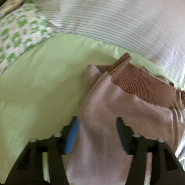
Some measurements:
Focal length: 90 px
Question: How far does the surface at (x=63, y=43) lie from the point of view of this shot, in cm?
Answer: ~25.0 centimetres.

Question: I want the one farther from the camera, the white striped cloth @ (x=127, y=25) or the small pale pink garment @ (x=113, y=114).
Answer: The white striped cloth.

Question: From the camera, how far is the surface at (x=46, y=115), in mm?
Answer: ~154 millimetres.

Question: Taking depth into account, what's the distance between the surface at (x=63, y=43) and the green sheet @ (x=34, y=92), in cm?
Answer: ~18.7 centimetres.

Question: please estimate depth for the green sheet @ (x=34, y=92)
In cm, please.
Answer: ~17.1 centimetres.

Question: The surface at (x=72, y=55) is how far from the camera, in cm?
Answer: ~25.2 centimetres.

